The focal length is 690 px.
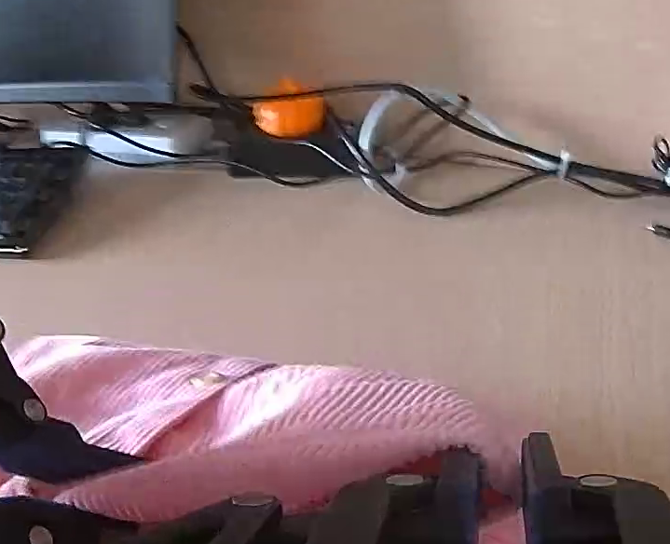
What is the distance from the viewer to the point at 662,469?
0.289 metres

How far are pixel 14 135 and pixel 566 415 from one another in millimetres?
620

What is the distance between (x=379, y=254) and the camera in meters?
0.474

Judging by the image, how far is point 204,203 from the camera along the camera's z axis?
1.814ft

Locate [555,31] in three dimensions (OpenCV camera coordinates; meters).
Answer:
(0.176, -0.202, 0.533)

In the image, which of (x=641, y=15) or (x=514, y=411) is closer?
(x=514, y=411)

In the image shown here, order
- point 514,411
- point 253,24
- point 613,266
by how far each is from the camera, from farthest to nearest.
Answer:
point 253,24 → point 613,266 → point 514,411

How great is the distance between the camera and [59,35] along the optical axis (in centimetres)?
55.4

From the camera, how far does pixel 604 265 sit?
1.461 ft

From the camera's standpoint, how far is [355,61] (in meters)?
0.612

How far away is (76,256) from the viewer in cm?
48.9

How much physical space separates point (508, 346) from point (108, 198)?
0.362 m

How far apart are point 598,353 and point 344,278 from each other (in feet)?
0.547

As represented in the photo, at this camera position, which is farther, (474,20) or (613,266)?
(474,20)

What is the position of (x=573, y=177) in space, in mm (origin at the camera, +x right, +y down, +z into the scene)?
(196, -80, 550)

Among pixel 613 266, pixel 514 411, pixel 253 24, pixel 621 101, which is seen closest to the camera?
pixel 514 411

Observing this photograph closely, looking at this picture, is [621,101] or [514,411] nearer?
[514,411]

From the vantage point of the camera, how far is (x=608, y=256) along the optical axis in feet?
1.493

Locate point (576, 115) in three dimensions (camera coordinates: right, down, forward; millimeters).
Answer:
(202, -136, 558)

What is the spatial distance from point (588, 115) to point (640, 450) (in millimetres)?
343

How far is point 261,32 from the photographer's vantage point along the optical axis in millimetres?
632

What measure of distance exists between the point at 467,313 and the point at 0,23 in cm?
49.5

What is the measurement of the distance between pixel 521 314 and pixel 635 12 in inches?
11.30
